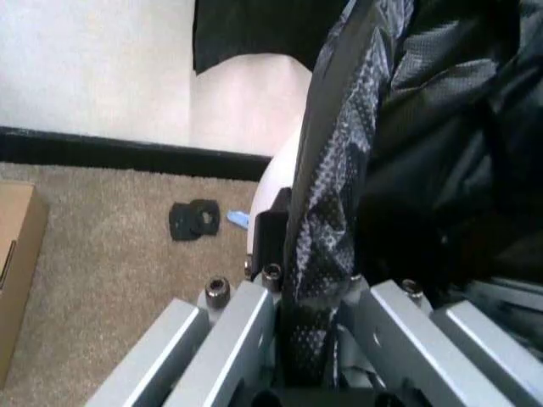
Question: Compared with the garbage bag at column 327, row 213, is the point at column 274, row 24 farther from the camera? Reply YES or NO.
Answer: YES

Question: Compared with the point at column 29, row 18, is the point at column 114, row 232 farther from the camera? Reply YES or NO.
Answer: YES

Question: Compared with the point at column 88, row 19, is the point at column 142, row 70 farther from the camera? Reply YES or NO.
Answer: YES

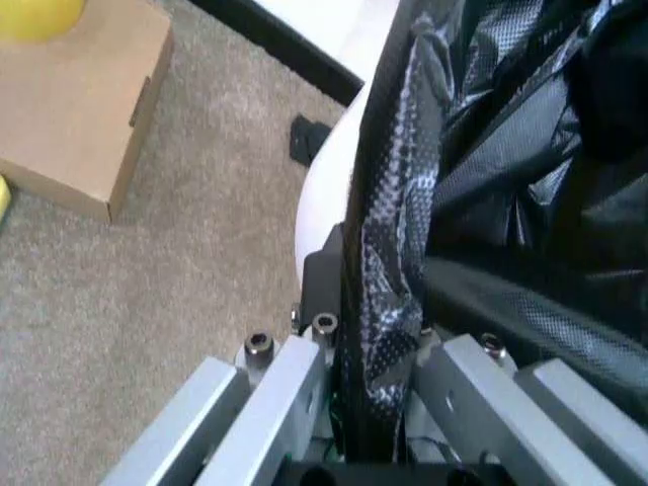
Question: Compared with the point at column 341, row 41, is the cardboard box at column 71, row 111 farther from the camera? Reply YES or NO.
Answer: NO

Question: Compared with the point at column 631, row 457, is the point at column 102, row 438 farther from the camera? Reply YES or NO.
Answer: YES

Question: Compared with the point at column 237, row 181, is the point at column 57, row 220 farther from the camera? Reply YES or NO.
Answer: NO

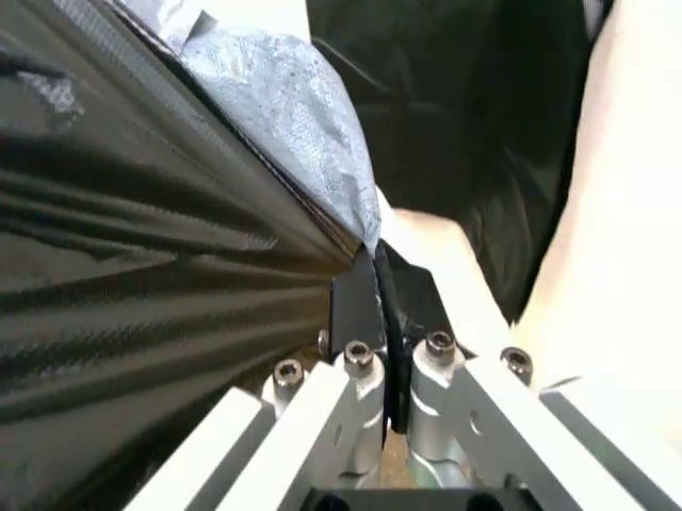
Question: Compared with the point at column 388, row 183, is the point at column 360, row 97 farther from the camera? Reply YES or NO.
Answer: NO

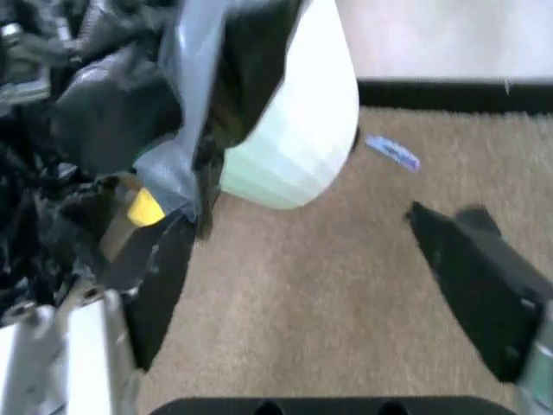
Question: Compared with the point at column 25, row 54, is the point at column 45, row 151 farther from the camera? Reply YES or NO.
Answer: YES

